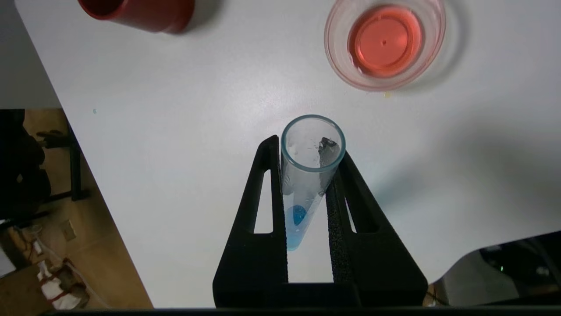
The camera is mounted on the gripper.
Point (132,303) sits 178.0 cm from the camera.
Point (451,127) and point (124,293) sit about 213.1 cm from each other.
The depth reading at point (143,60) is 37.2 cm.
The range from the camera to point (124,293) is 180.2 cm.
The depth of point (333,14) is 27.1 cm.
